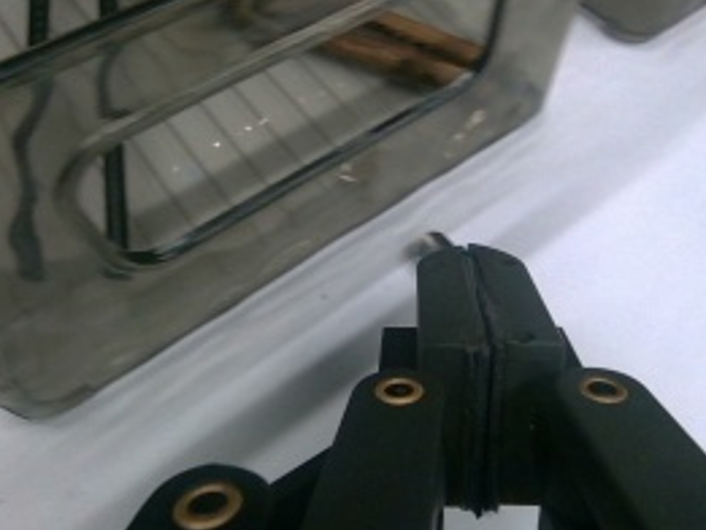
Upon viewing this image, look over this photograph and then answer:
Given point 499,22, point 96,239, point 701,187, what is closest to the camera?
point 96,239

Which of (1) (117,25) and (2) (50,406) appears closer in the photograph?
(1) (117,25)

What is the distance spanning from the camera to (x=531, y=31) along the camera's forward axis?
0.125 meters

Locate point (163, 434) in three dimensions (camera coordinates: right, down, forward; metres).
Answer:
(-0.039, 0.035, 0.126)

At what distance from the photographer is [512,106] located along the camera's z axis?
5.80 inches

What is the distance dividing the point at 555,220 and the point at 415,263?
0.039 meters

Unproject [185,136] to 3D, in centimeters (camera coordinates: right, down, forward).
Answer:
(-4.4, -3.4, 16.2)

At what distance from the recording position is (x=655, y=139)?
6.16 inches

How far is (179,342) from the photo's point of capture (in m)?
0.135

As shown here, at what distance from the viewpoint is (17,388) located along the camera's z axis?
11.2 cm

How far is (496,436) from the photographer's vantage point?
0.075 m

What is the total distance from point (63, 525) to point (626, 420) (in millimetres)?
108

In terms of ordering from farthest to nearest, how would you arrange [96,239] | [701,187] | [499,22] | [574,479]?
[701,187]
[499,22]
[96,239]
[574,479]

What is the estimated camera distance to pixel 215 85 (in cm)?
8.5

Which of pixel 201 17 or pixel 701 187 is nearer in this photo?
pixel 201 17

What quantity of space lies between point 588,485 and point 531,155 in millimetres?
113

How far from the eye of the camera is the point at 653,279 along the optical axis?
0.448ft

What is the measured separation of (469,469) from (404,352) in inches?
0.73

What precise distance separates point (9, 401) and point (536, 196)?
12.4cm

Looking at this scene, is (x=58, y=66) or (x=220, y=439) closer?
(x=58, y=66)

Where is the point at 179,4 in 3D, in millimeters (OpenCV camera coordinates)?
(-21, -31, 72)

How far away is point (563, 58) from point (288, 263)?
0.107m

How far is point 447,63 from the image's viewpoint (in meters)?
0.165
